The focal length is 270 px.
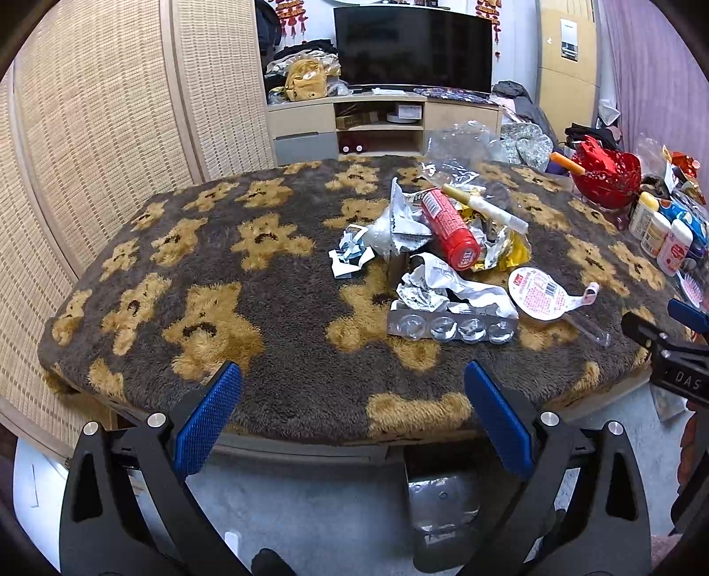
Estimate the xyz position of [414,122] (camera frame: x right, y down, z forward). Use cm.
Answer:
(35.8, -97.3, 139.4)

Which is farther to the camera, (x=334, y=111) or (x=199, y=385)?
(x=334, y=111)

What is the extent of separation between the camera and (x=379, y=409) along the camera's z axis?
0.185 m

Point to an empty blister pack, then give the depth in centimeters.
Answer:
[451, 327], 21.2 centimeters

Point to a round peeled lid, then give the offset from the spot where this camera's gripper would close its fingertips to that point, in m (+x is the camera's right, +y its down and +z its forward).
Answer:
(538,294), offset (0.183, -0.025, 0.097)

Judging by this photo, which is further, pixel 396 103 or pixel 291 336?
pixel 396 103

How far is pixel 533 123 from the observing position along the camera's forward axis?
1.308m

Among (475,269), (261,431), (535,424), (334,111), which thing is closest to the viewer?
(535,424)

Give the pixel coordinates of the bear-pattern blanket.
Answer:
[274,283]

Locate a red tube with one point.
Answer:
(448,223)

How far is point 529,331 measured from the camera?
8.55 inches

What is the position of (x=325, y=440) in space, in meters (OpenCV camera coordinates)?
(-0.023, 0.121, 0.187)

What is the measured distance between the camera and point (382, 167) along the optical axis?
51.4 centimetres

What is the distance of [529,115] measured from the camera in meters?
1.314

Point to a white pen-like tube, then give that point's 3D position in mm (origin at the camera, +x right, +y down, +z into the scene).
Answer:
(487,207), at (137, -80, 252)

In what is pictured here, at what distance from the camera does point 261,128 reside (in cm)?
95.4

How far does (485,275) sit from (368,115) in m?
1.561

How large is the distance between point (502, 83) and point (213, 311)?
2.194 metres

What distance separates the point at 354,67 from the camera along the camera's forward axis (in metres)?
1.388

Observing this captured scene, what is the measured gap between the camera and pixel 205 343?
231 millimetres

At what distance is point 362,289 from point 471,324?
0.372ft

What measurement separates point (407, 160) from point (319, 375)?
501mm

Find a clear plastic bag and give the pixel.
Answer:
(465, 145)
